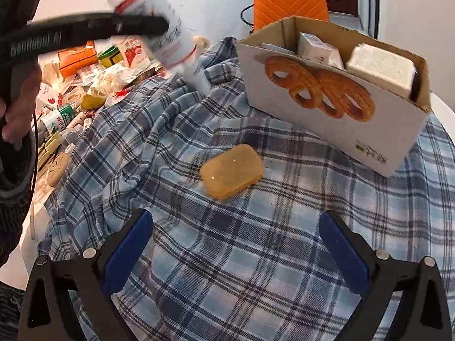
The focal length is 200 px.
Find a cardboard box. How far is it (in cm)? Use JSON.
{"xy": [339, 118], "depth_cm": 16.9}
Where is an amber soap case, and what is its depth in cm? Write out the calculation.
Pixel: (232, 171)
Endpoints: (204, 186), (261, 157)
Size in the image = √((261 - 204)² + (186 - 157)²) = 64 px
Real size ≈ 6.3 cm
Depth = focal length × real size / size in the image = 200 × 6.3 / 64 = 19.7 cm
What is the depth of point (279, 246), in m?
0.155
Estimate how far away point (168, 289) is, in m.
0.133
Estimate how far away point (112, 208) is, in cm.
19.6
